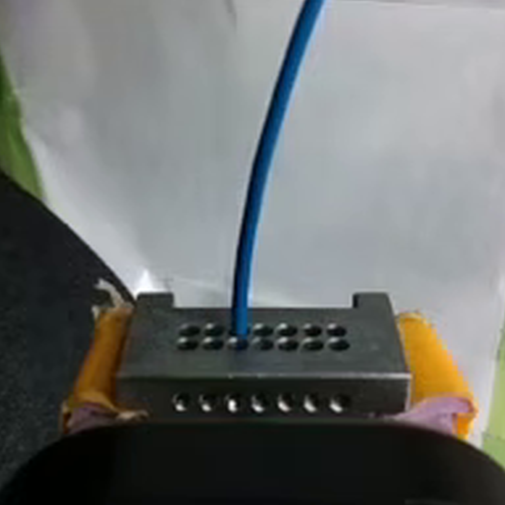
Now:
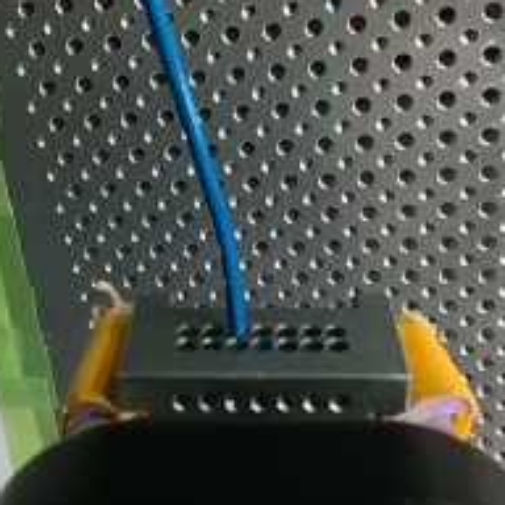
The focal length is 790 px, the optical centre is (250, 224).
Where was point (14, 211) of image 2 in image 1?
out of view
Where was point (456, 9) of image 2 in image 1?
out of view
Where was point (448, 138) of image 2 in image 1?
out of view
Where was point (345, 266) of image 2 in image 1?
out of view
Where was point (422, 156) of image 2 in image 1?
out of view
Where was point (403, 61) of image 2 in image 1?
out of view
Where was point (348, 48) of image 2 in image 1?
out of view
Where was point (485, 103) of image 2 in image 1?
out of view
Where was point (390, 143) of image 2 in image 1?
out of view
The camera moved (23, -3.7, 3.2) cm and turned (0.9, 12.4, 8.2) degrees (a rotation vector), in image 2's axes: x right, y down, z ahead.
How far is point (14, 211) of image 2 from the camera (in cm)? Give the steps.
In image 1: out of view, so can't triangulate
Estimated depth ≈ 45.1 cm
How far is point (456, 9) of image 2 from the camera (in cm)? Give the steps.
In image 1: out of view, so can't triangulate
Estimated depth ≈ 35.9 cm
